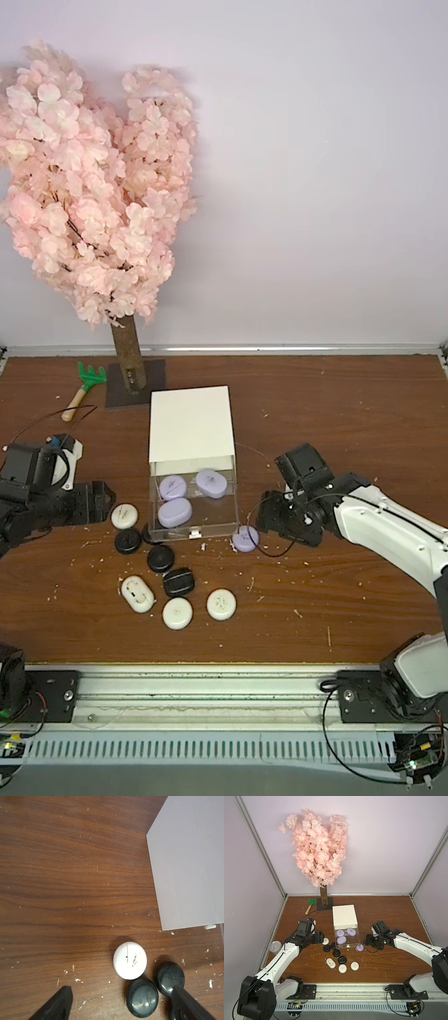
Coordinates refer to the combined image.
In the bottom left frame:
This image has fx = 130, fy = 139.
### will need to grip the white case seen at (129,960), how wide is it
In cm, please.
Around 4.9 centimetres across.

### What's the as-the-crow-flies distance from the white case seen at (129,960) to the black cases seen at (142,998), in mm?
Just about 49 millimetres.

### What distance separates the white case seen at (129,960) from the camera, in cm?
Roughly 17.3 centimetres from the viewpoint.

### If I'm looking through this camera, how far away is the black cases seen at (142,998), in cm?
I'd say 16.9 centimetres.

